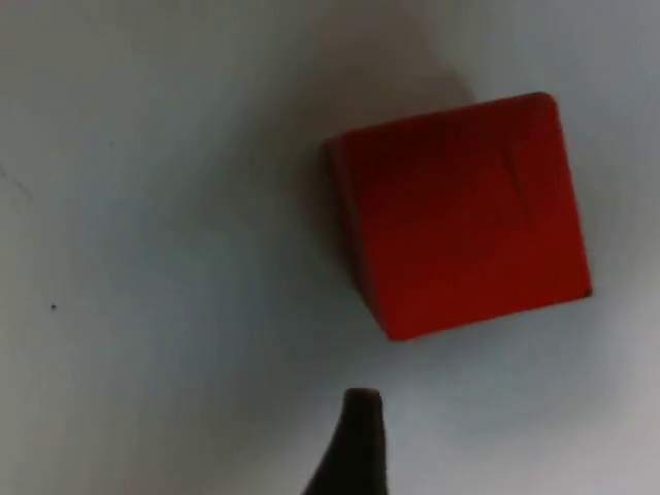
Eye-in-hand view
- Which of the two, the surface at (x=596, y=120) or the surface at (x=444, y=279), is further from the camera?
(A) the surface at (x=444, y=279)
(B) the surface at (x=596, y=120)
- (B) the surface at (x=596, y=120)
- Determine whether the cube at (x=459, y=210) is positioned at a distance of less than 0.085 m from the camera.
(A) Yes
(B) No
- (B) No
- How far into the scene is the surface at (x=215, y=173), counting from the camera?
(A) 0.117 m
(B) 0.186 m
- (B) 0.186 m
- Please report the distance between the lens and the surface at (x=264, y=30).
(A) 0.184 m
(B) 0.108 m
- (A) 0.184 m
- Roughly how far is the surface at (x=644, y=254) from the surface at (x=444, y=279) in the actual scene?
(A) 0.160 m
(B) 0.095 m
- (B) 0.095 m
